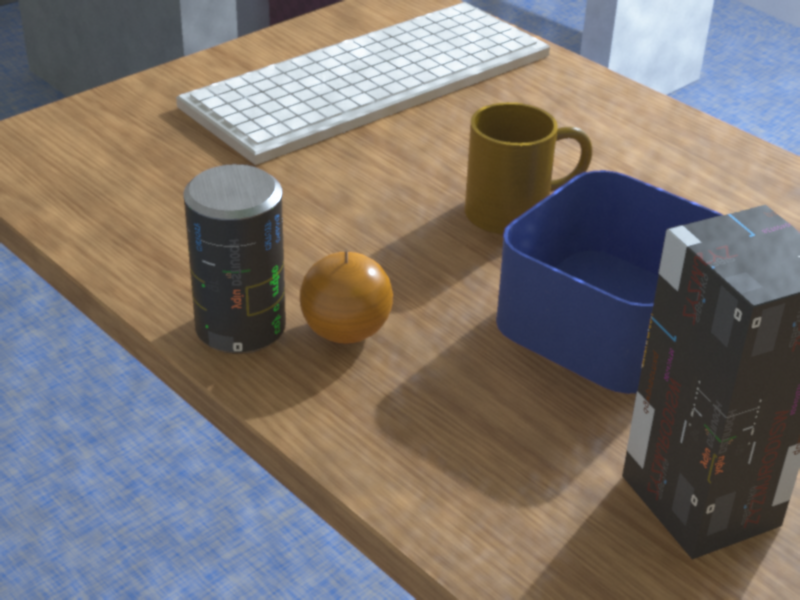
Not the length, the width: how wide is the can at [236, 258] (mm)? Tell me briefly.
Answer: The can at [236, 258]: about 64 millimetres.
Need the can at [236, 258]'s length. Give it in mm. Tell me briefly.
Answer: 133 millimetres, roughly.
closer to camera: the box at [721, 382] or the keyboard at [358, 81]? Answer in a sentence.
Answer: That's the box.
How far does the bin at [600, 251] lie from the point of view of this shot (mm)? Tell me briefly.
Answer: Looks like 1031 millimetres.
